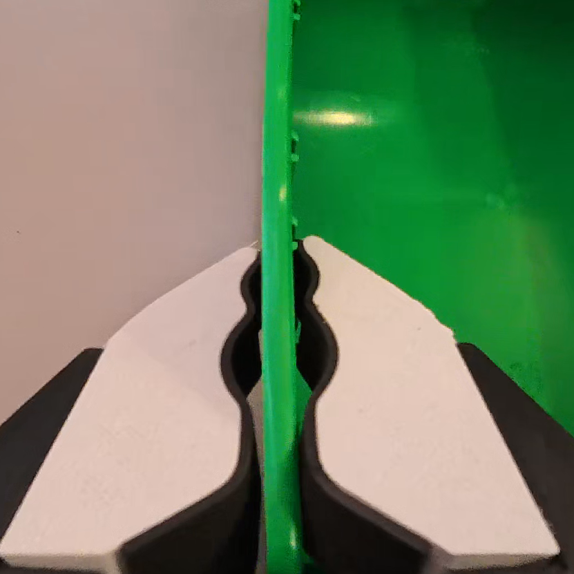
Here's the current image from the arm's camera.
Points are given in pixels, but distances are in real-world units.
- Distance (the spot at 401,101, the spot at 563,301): 11.0 centimeters.
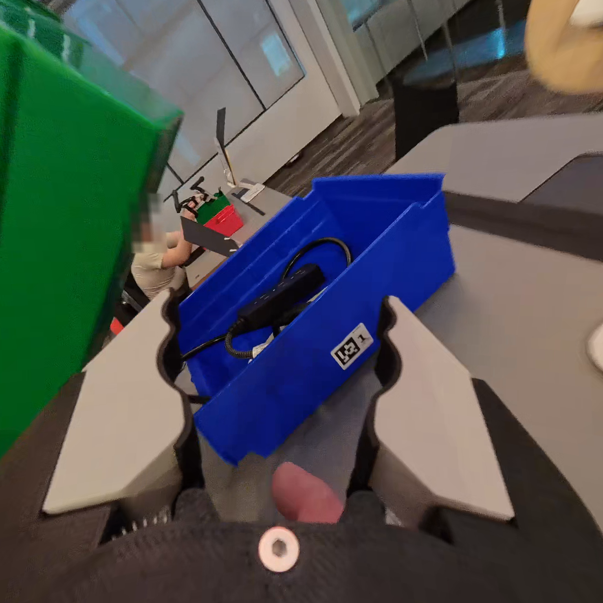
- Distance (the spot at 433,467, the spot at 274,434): 25.4 centimeters.
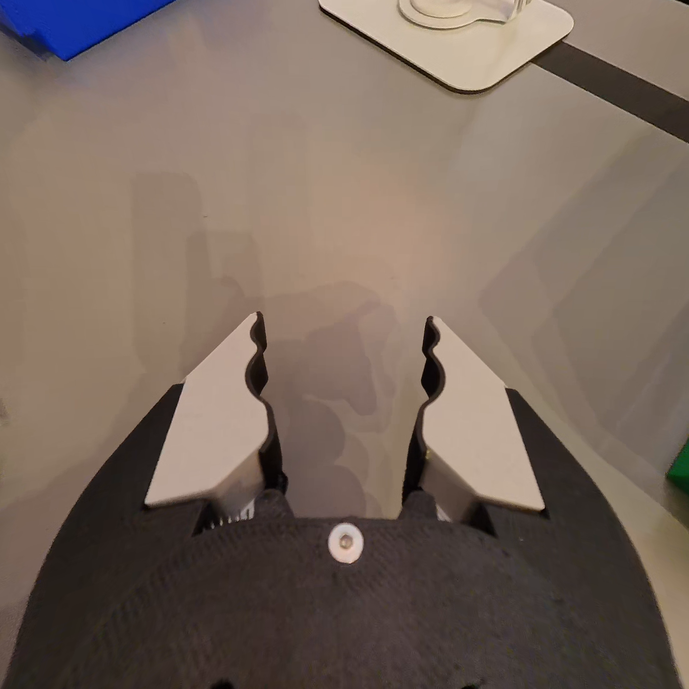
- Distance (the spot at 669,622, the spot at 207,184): 37.4 centimeters.
